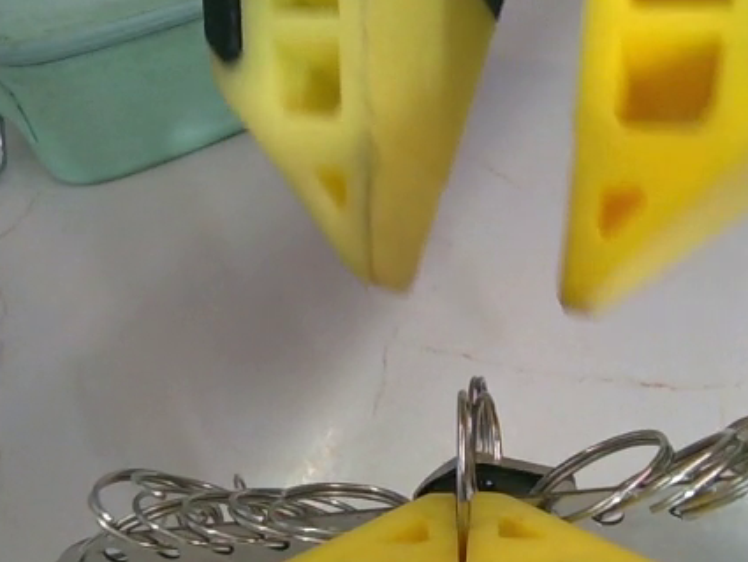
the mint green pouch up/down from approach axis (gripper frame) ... 3.9 cm up
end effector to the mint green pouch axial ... 33.2 cm
